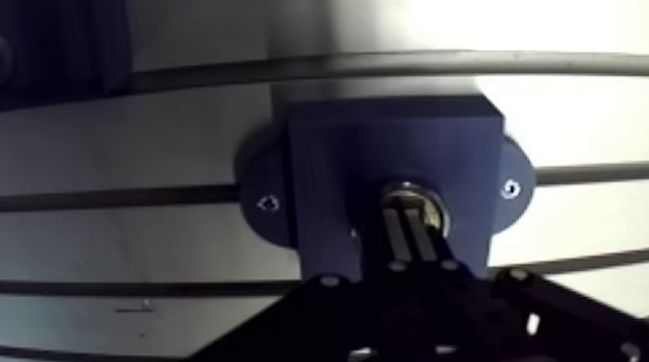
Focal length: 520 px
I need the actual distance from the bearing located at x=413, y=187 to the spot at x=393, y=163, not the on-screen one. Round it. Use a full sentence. Between the bearing located at x=413, y=187 and the spot at x=393, y=163, the distance is 1 cm.
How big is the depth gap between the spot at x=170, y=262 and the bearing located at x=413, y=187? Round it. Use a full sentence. In this image, the spot at x=170, y=262 is behind the bearing located at x=413, y=187 by roughly 5 cm.
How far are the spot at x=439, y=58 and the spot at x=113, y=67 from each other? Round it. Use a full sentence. The segment joining the spot at x=439, y=58 and the spot at x=113, y=67 has a length of 12 cm.
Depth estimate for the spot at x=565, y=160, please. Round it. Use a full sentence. The estimated depth of the spot at x=565, y=160 from the camera is 21 cm.
